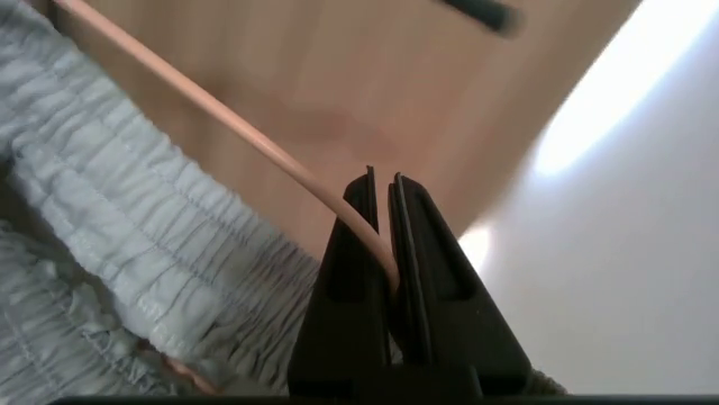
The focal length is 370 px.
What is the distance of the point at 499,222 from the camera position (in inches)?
32.43

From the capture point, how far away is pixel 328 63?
61.9 centimetres

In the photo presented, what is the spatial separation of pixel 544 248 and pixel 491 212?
133 mm

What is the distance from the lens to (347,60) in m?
0.626

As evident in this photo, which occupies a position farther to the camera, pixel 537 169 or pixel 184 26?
pixel 537 169

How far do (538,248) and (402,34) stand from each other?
1.659 ft

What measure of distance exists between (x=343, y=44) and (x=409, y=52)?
12.5 cm

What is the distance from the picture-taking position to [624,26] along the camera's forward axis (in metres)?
0.598

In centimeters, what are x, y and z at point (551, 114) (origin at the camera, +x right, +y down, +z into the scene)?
(36.8, -17.2, 69.9)

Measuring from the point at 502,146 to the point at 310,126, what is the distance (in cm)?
38.6

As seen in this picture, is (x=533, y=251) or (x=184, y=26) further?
(x=533, y=251)

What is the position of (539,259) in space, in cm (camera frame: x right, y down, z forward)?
(38.0, 11.5, 76.7)

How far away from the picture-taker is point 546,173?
0.736 m

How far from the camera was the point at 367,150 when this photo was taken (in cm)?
78.5

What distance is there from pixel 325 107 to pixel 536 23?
0.382 m

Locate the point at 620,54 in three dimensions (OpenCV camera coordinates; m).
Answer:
(0.442, -0.252, 0.613)

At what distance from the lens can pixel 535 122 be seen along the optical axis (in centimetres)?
71.0

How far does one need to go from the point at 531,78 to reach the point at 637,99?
173mm

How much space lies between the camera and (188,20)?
0.510 m

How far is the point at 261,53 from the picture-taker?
0.575 metres
